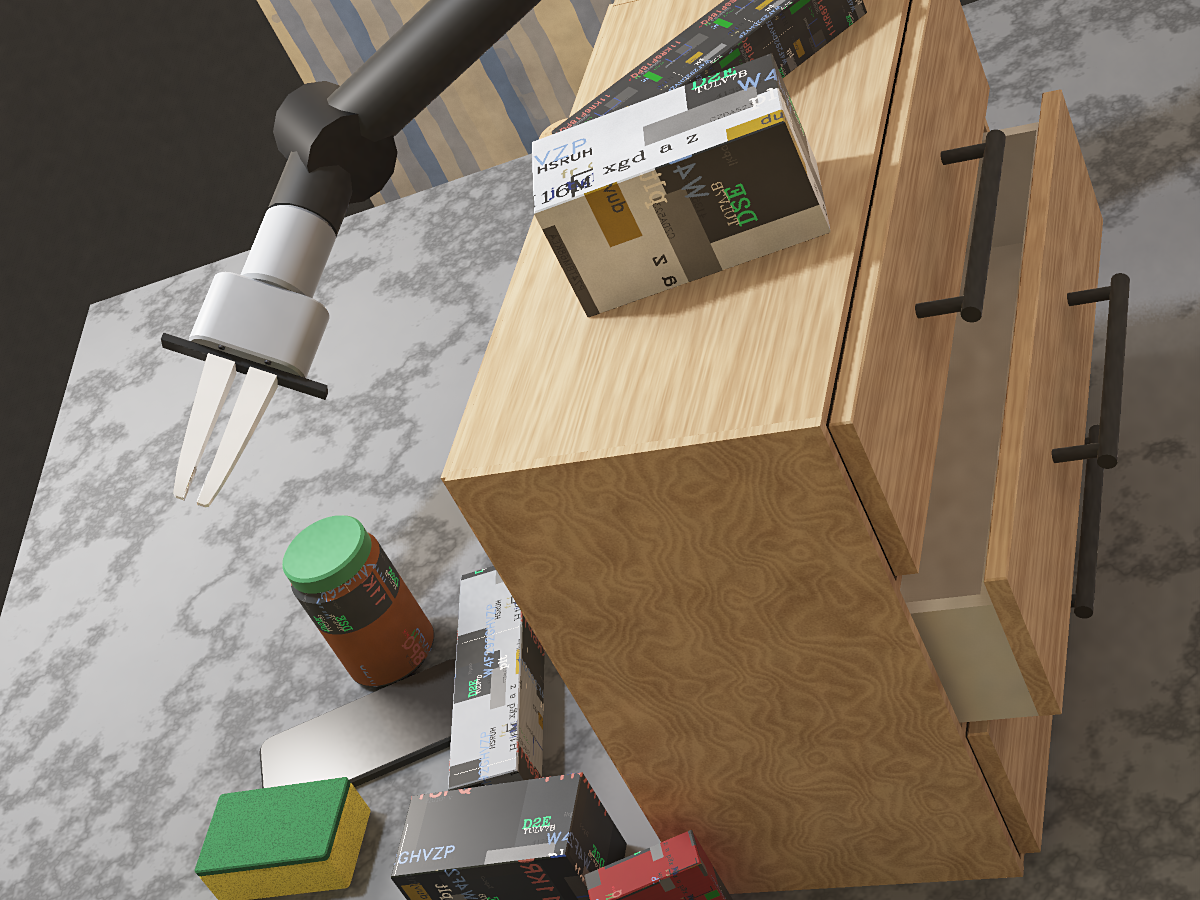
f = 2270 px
Which of these is closer to the viewer: the phone at (366,733) or the spot at pixel (113,75)?
=> the phone at (366,733)
Which of these is closer to the viewer: the box at (678,187) or the sponge at (283,840)?
=> the box
Which of these is closer to the viewer: the spot at pixel (982,767) or the spot at pixel (332,151)?
=> the spot at pixel (982,767)
